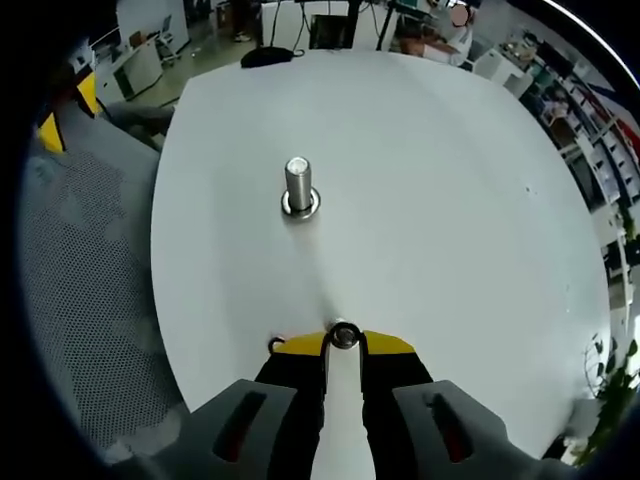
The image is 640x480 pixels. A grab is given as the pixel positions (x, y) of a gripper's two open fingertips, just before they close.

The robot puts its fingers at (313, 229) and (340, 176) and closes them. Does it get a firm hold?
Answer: No

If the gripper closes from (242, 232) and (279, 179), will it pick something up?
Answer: No

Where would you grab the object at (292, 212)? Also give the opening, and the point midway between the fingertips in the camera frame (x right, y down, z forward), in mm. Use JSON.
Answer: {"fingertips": [[274, 191], [323, 188]], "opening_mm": 41, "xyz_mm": [-29, -43, 171]}

